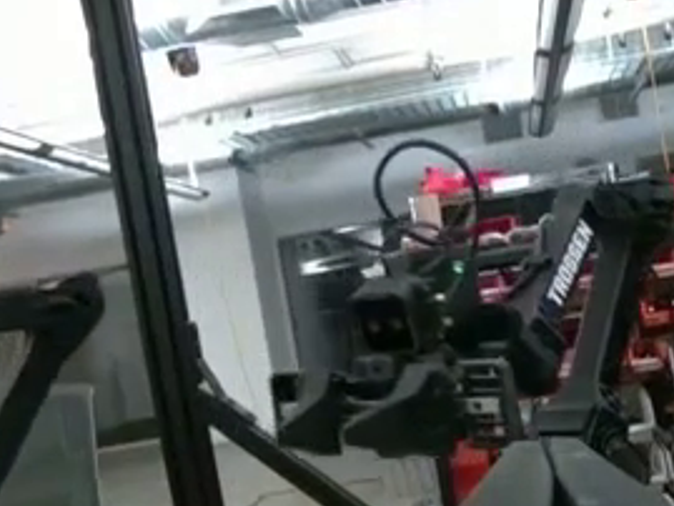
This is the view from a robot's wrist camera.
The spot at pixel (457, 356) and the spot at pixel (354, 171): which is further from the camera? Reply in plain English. Between the spot at pixel (457, 356) and the spot at pixel (354, 171), the greater distance from the camera belongs to the spot at pixel (354, 171).
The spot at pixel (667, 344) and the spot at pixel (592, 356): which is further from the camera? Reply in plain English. Between the spot at pixel (667, 344) and the spot at pixel (592, 356), the greater distance from the camera belongs to the spot at pixel (667, 344).
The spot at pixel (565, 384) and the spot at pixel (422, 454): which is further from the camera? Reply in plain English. Between the spot at pixel (565, 384) and the spot at pixel (422, 454), the greater distance from the camera belongs to the spot at pixel (565, 384).
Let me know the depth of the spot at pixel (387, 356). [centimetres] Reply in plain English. From where the picture was taken, the spot at pixel (387, 356) is about 56.2cm away.
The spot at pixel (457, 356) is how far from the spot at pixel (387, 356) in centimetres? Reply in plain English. The vector from the spot at pixel (387, 356) to the spot at pixel (457, 356) has a length of 5.7cm.
